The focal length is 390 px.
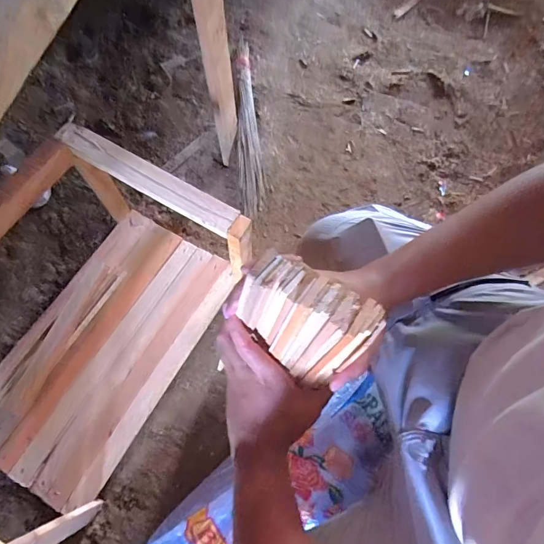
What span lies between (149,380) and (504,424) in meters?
0.601

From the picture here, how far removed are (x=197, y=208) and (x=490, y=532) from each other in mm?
493

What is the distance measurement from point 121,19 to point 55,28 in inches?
35.34

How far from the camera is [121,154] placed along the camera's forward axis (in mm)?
604

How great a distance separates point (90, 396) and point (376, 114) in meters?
0.936

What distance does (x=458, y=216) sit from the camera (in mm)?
435

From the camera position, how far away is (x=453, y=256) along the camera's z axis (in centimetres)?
43.1

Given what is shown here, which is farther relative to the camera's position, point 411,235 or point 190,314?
point 190,314

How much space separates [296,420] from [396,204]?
0.660 m

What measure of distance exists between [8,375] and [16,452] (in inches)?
5.31

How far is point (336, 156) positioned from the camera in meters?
0.980

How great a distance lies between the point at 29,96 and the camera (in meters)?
0.974

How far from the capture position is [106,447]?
2.287 ft

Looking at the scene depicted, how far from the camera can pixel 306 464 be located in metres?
0.655

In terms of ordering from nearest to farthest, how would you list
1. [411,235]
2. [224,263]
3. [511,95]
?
[411,235], [224,263], [511,95]

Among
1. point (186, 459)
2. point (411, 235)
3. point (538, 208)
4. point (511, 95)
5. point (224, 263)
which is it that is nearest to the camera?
point (538, 208)

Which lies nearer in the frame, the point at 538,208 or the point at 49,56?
the point at 538,208

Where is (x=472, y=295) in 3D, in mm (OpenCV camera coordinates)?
(248, 29, 479)

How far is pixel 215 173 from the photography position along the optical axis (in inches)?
37.22

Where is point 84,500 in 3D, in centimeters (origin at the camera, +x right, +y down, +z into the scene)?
(-31.4, 38.2, 65.4)

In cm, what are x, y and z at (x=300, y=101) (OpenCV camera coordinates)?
(7.5, -45.2, 103.4)

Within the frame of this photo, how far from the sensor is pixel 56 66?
1.030m

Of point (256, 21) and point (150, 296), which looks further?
point (256, 21)
